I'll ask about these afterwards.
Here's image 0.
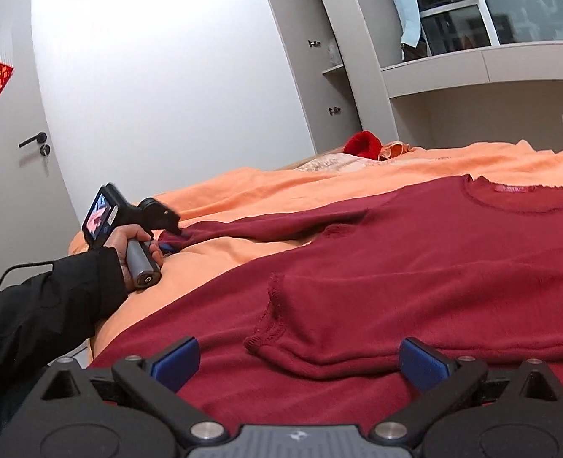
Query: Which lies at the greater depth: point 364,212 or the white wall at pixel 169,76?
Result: The white wall at pixel 169,76.
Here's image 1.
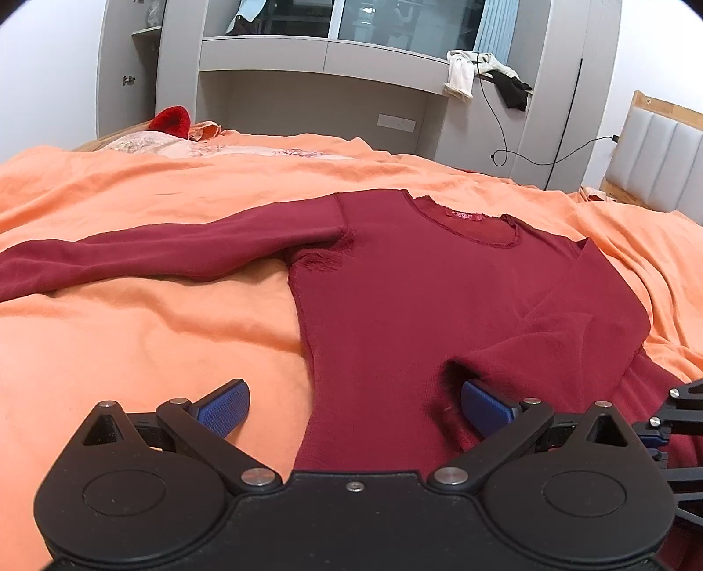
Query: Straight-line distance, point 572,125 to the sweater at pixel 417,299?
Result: 201.0 centimetres.
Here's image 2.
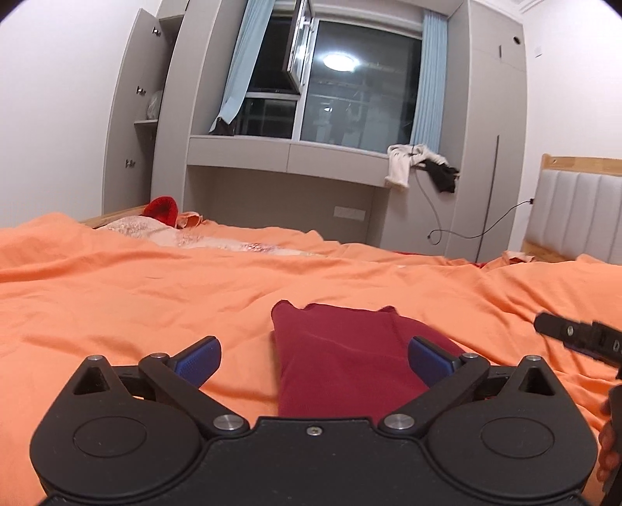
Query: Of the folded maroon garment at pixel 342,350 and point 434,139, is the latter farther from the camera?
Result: Yes.
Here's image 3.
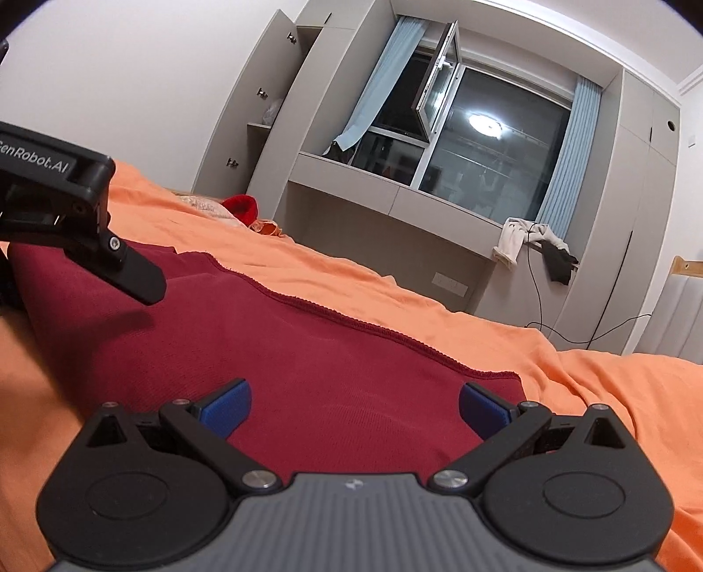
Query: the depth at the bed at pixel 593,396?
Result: 33.2 centimetres.
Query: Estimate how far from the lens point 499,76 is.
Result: 204.3 centimetres.
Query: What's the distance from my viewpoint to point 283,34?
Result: 173.5 centimetres.
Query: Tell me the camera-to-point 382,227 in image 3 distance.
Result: 231.5 centimetres.
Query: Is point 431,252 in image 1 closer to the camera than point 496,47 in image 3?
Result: Yes.
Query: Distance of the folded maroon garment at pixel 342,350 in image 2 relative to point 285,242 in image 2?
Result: 91.7 centimetres.
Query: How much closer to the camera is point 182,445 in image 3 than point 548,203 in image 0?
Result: 19.9 centimetres.
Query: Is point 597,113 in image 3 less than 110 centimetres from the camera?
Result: No.
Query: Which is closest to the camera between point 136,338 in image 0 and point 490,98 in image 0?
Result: Point 136,338 in image 0.
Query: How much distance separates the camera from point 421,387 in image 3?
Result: 27.0 centimetres.
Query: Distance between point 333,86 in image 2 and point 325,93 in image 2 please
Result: 10.8 centimetres.
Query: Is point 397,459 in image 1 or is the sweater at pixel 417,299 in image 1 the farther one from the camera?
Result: The sweater at pixel 417,299 in image 1.
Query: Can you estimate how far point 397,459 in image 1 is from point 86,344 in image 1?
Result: 18.6 centimetres.
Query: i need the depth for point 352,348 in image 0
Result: 16.1 centimetres.
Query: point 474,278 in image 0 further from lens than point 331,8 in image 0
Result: No.
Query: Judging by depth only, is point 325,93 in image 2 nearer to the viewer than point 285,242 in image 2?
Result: No.
